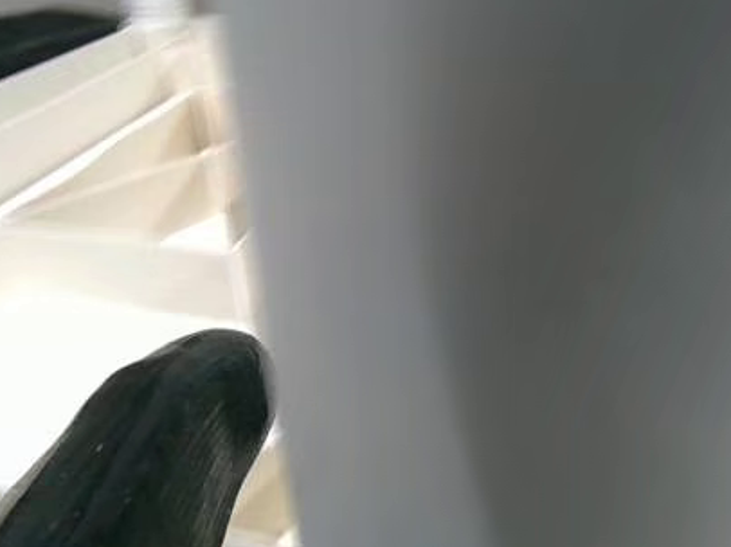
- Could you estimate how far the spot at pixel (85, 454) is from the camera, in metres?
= 0.066
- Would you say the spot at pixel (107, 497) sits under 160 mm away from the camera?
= yes
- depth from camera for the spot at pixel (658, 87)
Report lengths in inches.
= 1.6
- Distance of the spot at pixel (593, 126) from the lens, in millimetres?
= 42
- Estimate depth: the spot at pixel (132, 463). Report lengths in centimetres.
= 6.6
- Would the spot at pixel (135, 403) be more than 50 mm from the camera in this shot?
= yes
